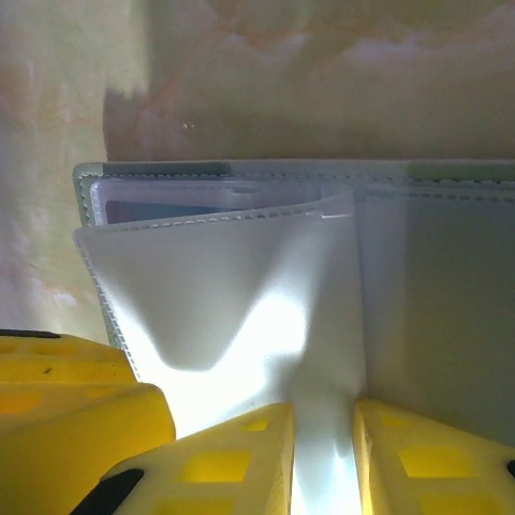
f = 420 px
Q: The gripper should point straight at the card holder at 508,322. How far must it move in each in-plane direction?
A: 3.1 cm to the right and 3.2 cm up in the tool frame.
